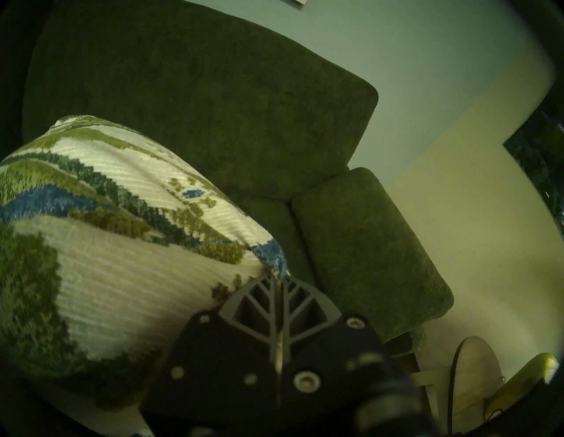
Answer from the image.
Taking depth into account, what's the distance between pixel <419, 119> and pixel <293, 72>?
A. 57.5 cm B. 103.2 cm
B. 103.2 cm

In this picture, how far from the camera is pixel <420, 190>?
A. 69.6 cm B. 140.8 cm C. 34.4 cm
B. 140.8 cm

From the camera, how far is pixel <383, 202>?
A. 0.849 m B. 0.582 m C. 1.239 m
B. 0.582 m

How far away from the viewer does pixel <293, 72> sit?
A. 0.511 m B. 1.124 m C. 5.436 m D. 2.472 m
A. 0.511 m

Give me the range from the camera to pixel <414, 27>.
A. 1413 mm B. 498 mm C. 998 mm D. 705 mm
D. 705 mm

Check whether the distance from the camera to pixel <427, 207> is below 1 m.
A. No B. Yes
A. No

